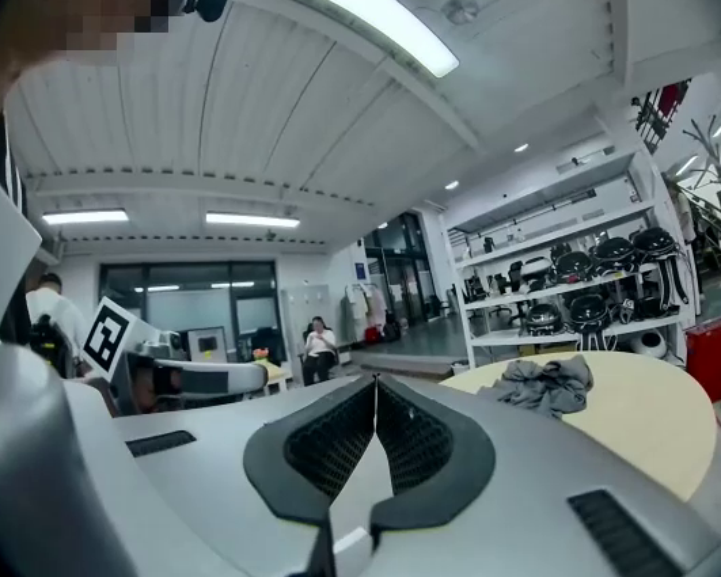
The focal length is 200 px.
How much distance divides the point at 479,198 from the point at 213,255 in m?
8.172

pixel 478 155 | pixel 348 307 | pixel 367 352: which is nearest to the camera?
pixel 478 155

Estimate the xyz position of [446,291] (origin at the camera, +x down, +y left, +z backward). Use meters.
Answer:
(0.119, -3.111, -7.070)

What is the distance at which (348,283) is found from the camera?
197.39 inches

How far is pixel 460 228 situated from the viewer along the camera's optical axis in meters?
1.988

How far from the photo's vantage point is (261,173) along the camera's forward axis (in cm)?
204.0

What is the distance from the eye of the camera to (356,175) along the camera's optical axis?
7.984ft

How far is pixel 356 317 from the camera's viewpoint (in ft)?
15.362

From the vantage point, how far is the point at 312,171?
2221 millimetres

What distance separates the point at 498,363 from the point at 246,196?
2790mm

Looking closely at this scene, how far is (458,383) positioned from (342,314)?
156.77 inches

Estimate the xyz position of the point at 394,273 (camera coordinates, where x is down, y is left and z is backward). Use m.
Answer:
(-0.457, -1.044, -6.196)

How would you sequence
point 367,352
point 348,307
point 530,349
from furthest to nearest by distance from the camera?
point 348,307 > point 367,352 > point 530,349

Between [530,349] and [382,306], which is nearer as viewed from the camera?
[530,349]

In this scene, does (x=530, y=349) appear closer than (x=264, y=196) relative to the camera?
Yes

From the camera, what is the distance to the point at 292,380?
3784mm

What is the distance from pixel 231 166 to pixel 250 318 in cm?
291.0

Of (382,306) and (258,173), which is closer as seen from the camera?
(258,173)

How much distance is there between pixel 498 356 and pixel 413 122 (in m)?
2.750

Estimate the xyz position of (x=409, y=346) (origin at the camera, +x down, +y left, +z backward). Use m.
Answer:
(1.144, -0.941, -3.842)

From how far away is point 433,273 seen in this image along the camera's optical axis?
22.360 feet

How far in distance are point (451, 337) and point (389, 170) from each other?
10.567 ft

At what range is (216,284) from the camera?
3652 millimetres
